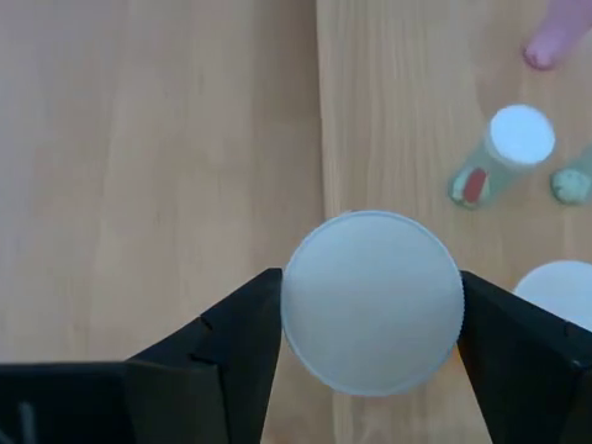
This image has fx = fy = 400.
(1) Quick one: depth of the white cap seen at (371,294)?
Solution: The camera is separated from the white cap seen at (371,294) by 9.7 cm.
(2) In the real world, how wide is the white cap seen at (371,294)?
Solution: The breadth of the white cap seen at (371,294) is about 4.4 cm.
